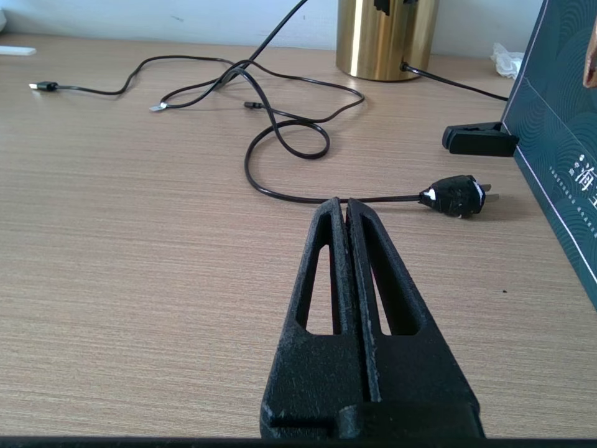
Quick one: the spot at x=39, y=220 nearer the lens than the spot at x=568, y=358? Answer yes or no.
no
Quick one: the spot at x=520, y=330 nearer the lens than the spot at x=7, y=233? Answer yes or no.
yes
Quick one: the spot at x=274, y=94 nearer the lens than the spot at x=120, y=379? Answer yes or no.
no
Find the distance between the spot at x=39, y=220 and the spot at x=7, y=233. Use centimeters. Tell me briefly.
approx 2.1 cm
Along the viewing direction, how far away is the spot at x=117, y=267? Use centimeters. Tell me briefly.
I'd estimate 26.4 cm.
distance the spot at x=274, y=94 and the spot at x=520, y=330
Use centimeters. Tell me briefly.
36.2 cm
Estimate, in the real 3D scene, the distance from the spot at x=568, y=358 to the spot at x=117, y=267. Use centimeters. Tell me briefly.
Approximately 27.4 cm.
